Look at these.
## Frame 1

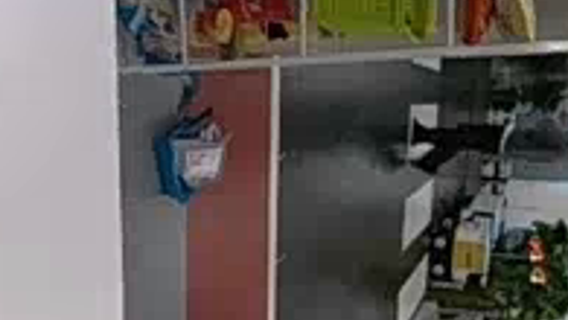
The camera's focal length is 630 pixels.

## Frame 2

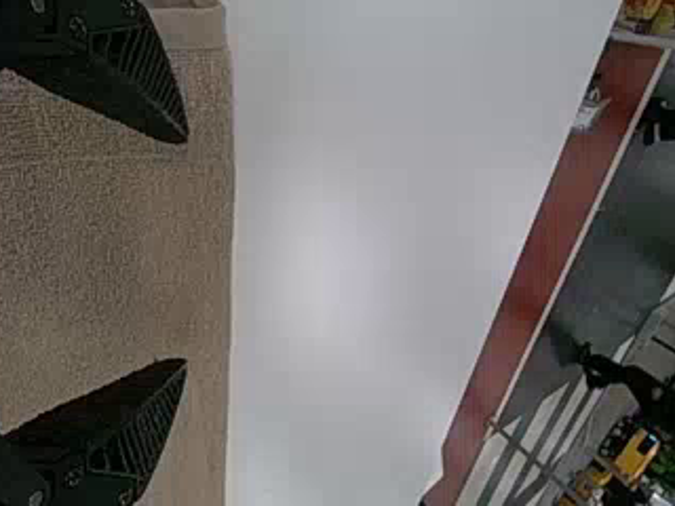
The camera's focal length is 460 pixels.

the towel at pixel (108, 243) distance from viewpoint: 0.23 meters
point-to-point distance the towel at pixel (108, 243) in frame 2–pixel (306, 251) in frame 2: 0.13 meters
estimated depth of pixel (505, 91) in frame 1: 13.82 meters
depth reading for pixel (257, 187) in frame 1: 2.91 meters
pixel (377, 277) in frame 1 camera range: 5.39 meters
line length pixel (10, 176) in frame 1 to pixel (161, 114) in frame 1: 1.76 meters
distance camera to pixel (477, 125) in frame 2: 0.38 meters
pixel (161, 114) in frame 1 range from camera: 2.08 meters
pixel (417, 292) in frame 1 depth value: 7.41 meters
